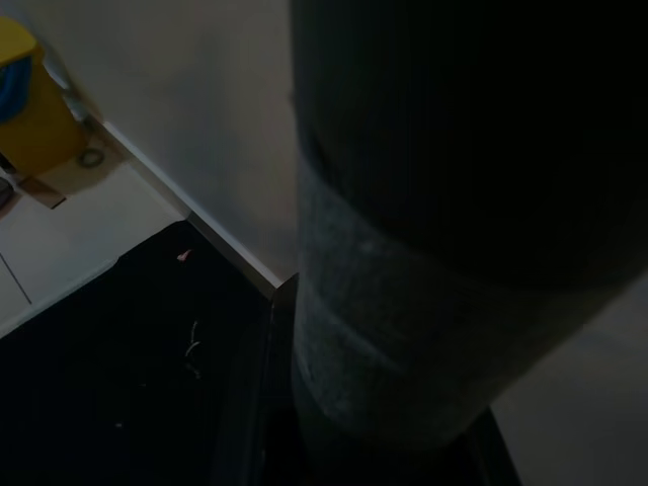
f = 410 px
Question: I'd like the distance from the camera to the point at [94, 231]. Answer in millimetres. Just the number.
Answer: 858

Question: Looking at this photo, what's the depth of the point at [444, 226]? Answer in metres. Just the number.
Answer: 0.040

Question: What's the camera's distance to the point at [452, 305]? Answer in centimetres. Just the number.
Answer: 4.4

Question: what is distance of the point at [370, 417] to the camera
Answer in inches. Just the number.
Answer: 2.4

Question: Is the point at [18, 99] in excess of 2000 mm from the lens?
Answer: no

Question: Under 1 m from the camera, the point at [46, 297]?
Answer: yes

